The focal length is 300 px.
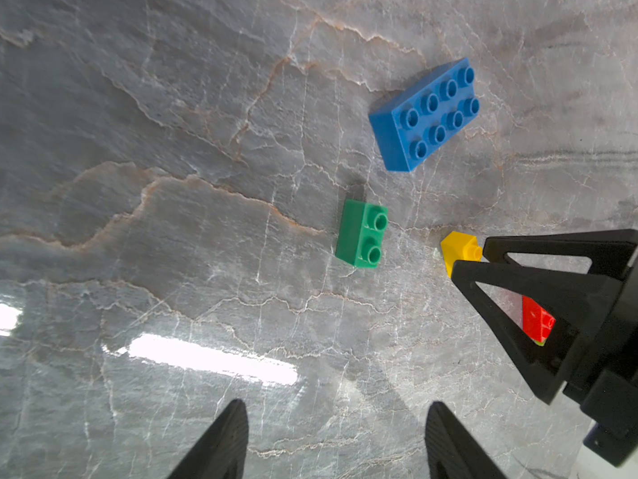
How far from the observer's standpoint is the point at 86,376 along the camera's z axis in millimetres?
120

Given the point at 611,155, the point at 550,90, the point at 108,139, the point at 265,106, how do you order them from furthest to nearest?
1. the point at 611,155
2. the point at 550,90
3. the point at 265,106
4. the point at 108,139

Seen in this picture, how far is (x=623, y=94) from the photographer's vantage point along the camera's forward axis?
0.327 metres

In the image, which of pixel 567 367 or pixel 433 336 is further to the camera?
pixel 433 336

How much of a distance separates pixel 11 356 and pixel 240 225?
8.9 cm

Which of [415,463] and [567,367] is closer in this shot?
[567,367]

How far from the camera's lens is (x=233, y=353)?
0.489 feet

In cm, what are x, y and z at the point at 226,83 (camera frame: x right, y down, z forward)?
(-3.7, -5.9, 12.6)

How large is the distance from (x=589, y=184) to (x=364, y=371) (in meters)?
0.334

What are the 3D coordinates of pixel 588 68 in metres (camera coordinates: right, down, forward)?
(0.252, -0.150, 0.274)

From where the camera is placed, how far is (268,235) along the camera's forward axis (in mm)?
147

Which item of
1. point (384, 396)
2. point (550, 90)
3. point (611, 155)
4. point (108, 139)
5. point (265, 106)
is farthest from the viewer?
point (611, 155)

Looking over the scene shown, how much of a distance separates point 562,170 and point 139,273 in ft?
1.184

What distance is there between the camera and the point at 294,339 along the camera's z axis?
166mm

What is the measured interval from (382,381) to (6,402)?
191mm

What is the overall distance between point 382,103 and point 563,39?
20.2 centimetres

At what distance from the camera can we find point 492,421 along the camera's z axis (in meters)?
0.320

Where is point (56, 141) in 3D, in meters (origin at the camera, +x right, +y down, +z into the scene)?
(-0.086, -0.030, 0.104)

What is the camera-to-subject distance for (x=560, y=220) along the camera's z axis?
30.8 cm

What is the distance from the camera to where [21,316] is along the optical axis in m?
0.107

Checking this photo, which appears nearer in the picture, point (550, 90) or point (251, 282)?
point (251, 282)

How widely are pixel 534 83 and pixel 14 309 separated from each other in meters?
0.334

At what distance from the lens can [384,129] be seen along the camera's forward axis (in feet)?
0.522
